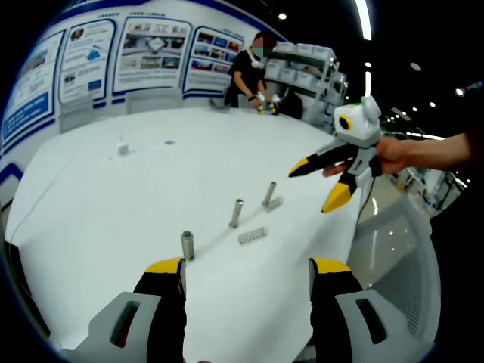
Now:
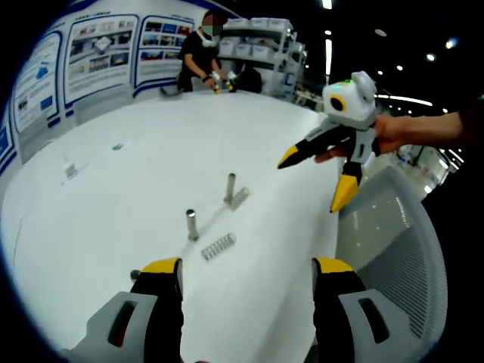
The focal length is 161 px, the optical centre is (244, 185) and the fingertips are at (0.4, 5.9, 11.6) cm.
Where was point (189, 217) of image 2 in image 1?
[238, 204]
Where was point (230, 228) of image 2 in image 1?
[264, 224]
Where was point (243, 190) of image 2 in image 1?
[278, 199]
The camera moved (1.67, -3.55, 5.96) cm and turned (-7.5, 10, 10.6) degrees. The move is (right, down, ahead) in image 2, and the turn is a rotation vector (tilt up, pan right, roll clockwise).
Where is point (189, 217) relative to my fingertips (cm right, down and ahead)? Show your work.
In image 1: (238, 204)
Lens distortion: small
Without the rotation = (238, 204) rotated by (7.5, -10, -10.6) degrees = (211, 186)
Disparity in y = 186 − 217 = -31 px
Pixels from centre = 186 − 185 = 1 px
Depth = (focal length × move down − pixels from centre × move ahead) / disparity = (161 × (-3.55) − 1 × 5.96) / (-31) = (-571.55 − 5.96) / (-31) = -577.51 / (-31) = 18.6 cm
Right of the camera ≈ -6.7 cm
Down from the camera ≈ 4.0 cm
From the fingertips = (right, down, depth) − fingertips = (-6.7, 4.0, 18.6) − (0.4, 5.9, 11.6) = (-7.1, -1.9, 7.0) cm
Would closing now pinch that exact spot? no
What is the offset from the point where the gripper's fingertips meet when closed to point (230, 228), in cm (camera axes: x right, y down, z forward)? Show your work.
In image 1: (264, 224)
Lens distortion: small
Without the rotation = (264, 224) rotated by (7.5, -10, -10.6) degrees = (240, 200)
Disparity in y = 200 − 228 = -28 px
Pixels from centre = 200 − 185 = 15 px
Depth = (focal length × move down − pixels from centre × move ahead) / disparity = (161 × (-3.55) − 15 × 5.96) / (-28) = (-571.55 − 89.4) / (-28) = -660.95 / (-28) = 23.6 cm
Right of the camera ≈ -2.2 cm
Down from the camera ≈ 6.6 cm
From the fingertips = (right, down, depth) − fingertips = (-2.2, 6.6, 23.6) − (0.4, 5.9, 11.6) = (-2.6, 0.7, 12.0) cm
Would closing now pinch that exact spot? no
